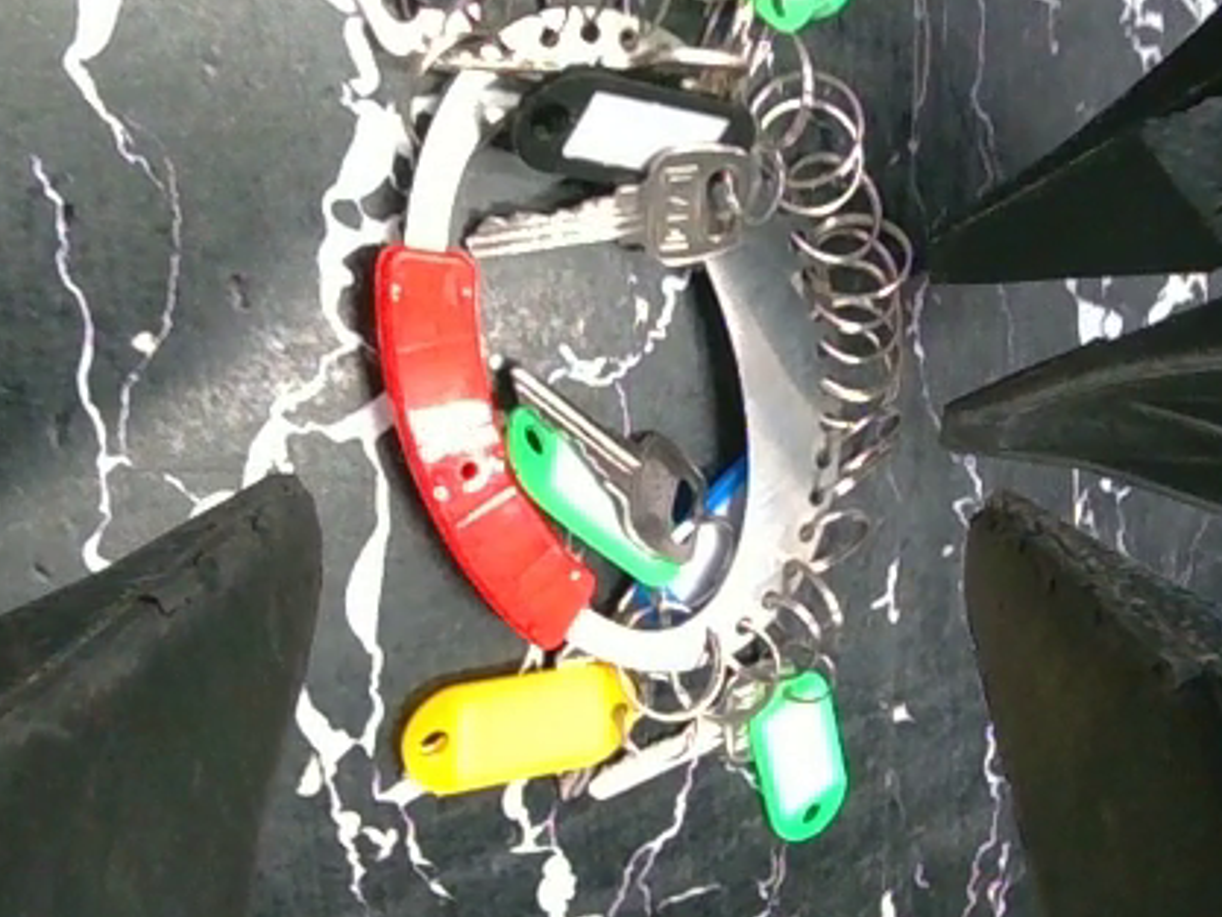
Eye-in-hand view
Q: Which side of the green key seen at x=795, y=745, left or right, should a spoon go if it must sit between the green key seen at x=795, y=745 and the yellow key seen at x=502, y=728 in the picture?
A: left
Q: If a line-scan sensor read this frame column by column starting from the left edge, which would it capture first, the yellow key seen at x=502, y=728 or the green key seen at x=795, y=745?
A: the yellow key
